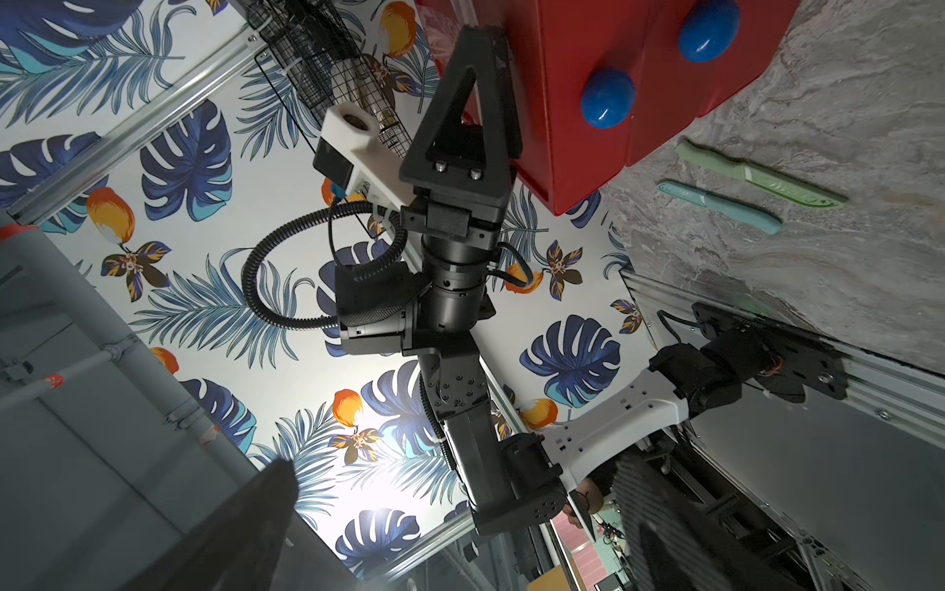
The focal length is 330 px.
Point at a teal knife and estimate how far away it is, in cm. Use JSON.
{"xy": [700, 198], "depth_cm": 42.3}
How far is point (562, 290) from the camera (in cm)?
74.4
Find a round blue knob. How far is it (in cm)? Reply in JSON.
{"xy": [710, 27], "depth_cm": 19.2}
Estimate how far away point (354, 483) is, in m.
0.78
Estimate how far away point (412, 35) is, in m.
0.61
